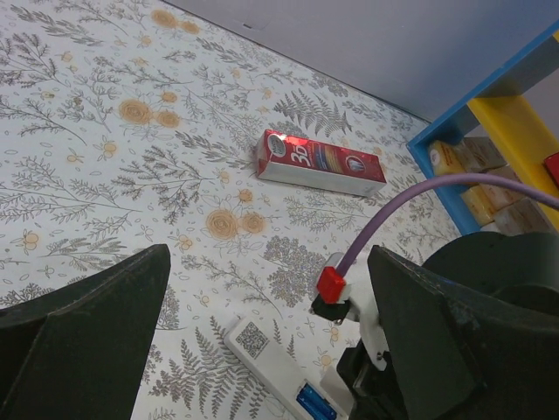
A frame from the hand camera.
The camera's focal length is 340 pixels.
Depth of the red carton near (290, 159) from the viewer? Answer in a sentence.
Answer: That's 0.461 meters.
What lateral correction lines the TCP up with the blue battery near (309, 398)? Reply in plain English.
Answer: 0.039 meters to the right to line up with the blue battery near (309, 398).
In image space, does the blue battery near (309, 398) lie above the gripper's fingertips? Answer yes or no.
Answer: No.
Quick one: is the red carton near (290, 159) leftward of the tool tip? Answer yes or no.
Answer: no
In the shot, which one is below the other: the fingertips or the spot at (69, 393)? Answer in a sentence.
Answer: The spot at (69, 393) appears below the fingertips in the shot.
